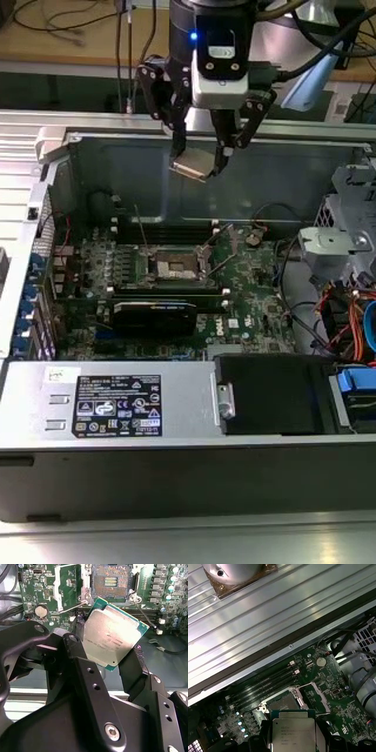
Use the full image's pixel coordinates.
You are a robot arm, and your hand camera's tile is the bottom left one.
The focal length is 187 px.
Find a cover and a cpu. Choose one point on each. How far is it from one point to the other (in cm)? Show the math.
Cover: at (57, 582), depth ~ 23.6 cm
Cpu: at (112, 635), depth ~ 14.3 cm
Gap in the image plane ~ 9.7 cm
Depth gap = 23.6 - 14.3 = 9.3 cm
Distance = sqrt(gap in the image plane**2 + depth gap**2) = sqrt(9.7**2 + 9.3**2) = 13.4 cm
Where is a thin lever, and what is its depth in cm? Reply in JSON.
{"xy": [70, 607], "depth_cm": 31.0}
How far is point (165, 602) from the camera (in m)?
0.303
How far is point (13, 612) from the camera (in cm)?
32.8
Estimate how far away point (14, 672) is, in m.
0.098
